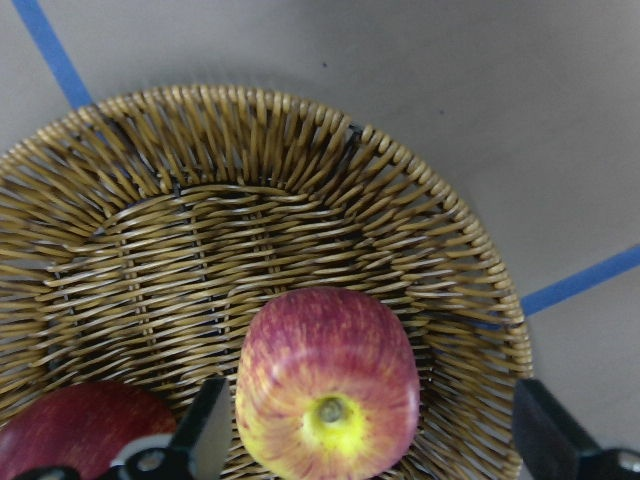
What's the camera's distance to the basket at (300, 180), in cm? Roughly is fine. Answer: ~21 centimetres
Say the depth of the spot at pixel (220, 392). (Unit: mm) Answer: ~132 millimetres
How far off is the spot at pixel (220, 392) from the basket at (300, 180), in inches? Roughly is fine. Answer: ~4 inches
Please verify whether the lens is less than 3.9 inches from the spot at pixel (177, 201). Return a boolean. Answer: False
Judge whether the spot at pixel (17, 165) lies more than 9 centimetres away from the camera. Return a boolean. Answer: True
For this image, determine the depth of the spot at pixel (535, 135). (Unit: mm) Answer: ~215 millimetres
